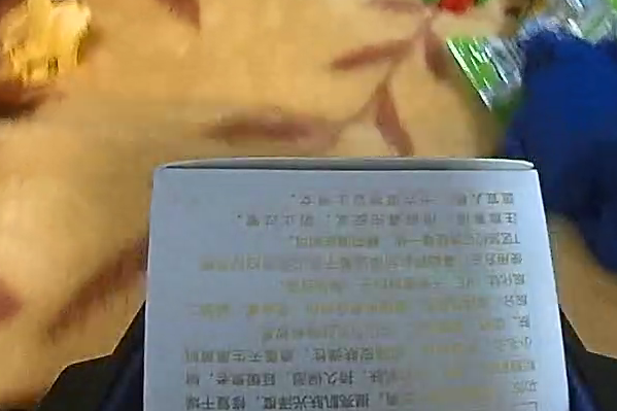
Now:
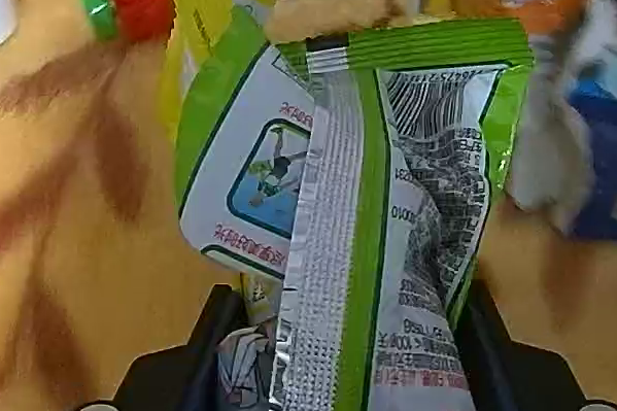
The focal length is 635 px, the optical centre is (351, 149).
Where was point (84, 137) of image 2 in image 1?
[418, 38]
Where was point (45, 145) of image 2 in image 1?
[397, 32]
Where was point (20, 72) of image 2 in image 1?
out of view
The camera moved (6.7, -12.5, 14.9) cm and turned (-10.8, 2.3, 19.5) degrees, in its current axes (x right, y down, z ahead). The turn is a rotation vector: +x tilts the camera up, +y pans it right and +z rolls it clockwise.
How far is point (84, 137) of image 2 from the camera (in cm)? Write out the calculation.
Match in image 1: (418, 38)
Lens distortion: too large to triangulate
Depth ≈ 17.4 cm
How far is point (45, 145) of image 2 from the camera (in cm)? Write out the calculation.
Match in image 1: (397, 32)
Lens distortion: too large to triangulate
Depth ≈ 17.1 cm
